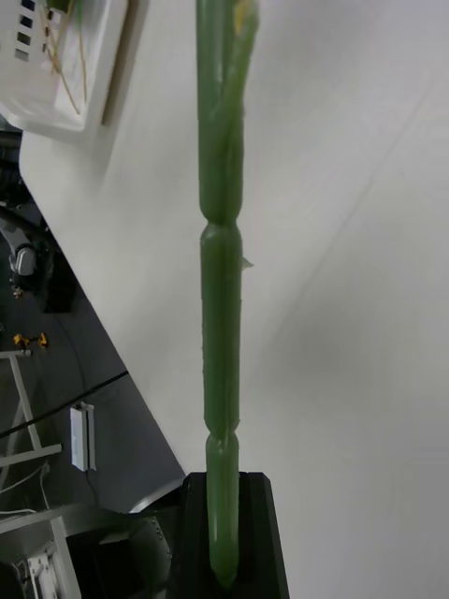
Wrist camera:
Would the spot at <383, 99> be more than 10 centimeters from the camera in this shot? Yes.
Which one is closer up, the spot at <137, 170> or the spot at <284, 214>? spot at <284, 214>
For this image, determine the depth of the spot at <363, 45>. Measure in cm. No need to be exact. 25
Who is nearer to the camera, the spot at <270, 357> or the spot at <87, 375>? spot at <270, 357>
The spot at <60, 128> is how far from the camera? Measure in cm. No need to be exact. 49
